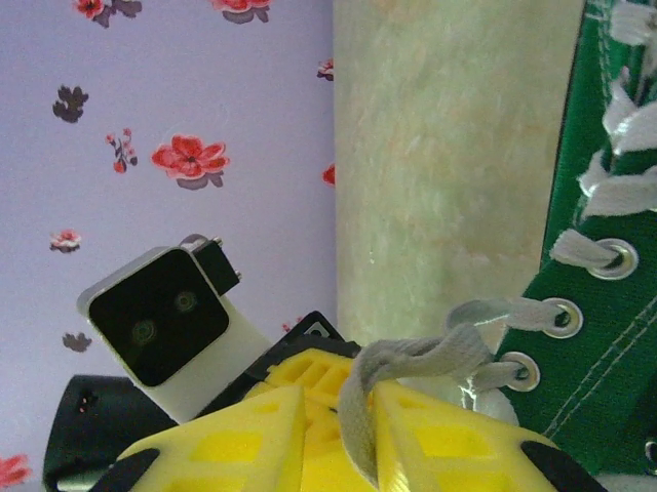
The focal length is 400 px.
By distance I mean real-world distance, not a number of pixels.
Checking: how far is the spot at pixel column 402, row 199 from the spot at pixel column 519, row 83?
Roughly 15.7 centimeters

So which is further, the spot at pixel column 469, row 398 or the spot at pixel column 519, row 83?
The spot at pixel column 519, row 83

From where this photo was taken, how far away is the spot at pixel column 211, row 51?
Roughly 63.3 centimeters

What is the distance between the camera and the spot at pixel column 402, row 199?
Roughly 33.4 centimeters

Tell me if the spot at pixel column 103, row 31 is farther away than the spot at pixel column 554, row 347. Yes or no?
Yes

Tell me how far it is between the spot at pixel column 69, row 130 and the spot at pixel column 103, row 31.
Roughly 16.0 centimeters

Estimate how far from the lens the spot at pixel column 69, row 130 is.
Roughly 60.4 centimeters

